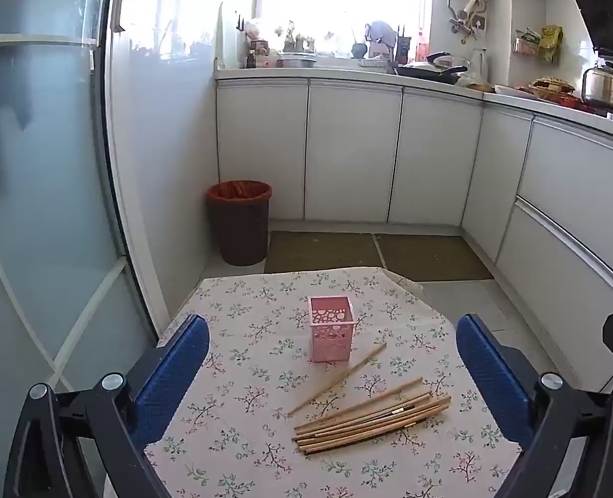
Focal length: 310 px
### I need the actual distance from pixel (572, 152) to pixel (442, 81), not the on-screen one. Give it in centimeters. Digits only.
77.3

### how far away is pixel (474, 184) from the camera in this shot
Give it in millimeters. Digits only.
1291

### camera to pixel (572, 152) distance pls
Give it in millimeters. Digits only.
621

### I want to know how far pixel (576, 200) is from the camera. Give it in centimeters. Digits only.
62.9

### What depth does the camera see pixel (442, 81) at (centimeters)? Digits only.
118.3

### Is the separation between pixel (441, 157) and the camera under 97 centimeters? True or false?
false

